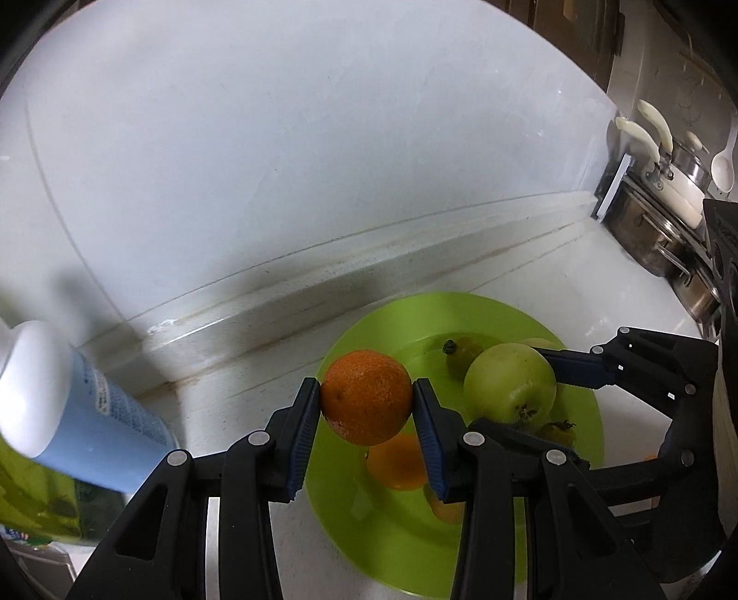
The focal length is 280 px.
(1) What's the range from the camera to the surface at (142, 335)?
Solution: 14.6 centimeters
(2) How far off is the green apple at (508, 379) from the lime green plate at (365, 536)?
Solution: 10.9 centimeters
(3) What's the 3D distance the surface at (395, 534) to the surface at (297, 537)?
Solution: 5.7 centimeters
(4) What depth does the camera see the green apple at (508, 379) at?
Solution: 11.4 centimeters
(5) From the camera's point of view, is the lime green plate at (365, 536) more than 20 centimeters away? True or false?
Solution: False
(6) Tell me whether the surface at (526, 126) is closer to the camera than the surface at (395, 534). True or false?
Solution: False
